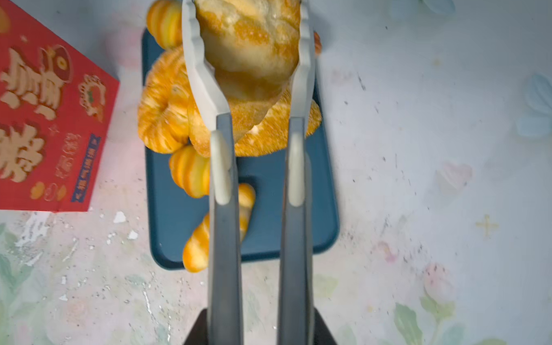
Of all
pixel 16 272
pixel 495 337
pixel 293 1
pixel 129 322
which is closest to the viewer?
pixel 293 1

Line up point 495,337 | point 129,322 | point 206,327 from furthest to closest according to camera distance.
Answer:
1. point 129,322
2. point 495,337
3. point 206,327

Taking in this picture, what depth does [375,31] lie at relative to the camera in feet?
1.368

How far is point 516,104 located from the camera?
1.265 ft

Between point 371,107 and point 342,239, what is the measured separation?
0.584 feet

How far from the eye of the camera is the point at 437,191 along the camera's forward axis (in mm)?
379

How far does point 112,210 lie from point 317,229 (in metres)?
0.316

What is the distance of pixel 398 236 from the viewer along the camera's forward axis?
375 millimetres

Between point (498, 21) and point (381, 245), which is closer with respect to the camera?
point (381, 245)

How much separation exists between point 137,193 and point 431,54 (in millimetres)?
476

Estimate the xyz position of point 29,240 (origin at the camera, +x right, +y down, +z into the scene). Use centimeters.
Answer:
(-40.8, 10.5, 42.6)

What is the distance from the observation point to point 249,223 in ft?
1.281

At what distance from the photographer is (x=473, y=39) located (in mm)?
402

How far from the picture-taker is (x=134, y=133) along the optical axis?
0.431 metres

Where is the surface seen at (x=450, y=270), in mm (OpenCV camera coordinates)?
(216, 113, 365)

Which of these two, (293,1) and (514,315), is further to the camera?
(514,315)

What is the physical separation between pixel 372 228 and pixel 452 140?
15.5 cm

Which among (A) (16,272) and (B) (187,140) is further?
(A) (16,272)

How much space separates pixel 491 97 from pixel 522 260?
19.6cm

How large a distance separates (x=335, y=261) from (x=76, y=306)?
39.4 centimetres

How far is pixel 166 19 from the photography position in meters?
0.393

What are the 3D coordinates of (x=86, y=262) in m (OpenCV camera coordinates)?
(-0.297, 0.132, 0.411)

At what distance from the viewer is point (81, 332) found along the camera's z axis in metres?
0.397
